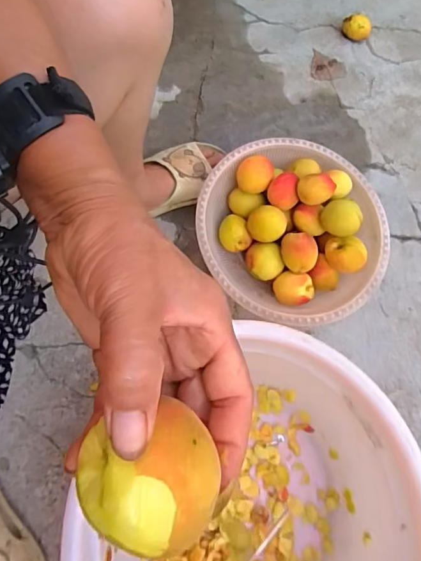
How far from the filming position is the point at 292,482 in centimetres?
65.5

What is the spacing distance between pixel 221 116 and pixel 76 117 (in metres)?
0.581

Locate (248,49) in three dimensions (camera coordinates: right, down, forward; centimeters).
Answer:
(7.6, -47.6, 76.4)

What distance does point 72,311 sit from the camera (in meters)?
0.232

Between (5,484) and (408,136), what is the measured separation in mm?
822

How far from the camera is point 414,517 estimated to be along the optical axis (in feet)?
1.764

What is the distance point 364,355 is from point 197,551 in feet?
1.059

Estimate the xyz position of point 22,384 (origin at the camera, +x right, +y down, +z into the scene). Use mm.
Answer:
(-259, 117, 639)

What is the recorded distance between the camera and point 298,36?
781 millimetres

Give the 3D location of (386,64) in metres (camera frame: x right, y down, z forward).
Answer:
(0.358, -0.448, 0.787)

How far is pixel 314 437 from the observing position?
2.177 ft

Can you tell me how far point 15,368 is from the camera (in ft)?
2.107

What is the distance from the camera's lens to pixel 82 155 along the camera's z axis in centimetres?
21.0

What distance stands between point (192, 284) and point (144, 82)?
0.652 ft

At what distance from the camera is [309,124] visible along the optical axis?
2.423ft

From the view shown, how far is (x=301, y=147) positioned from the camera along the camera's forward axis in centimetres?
64.8
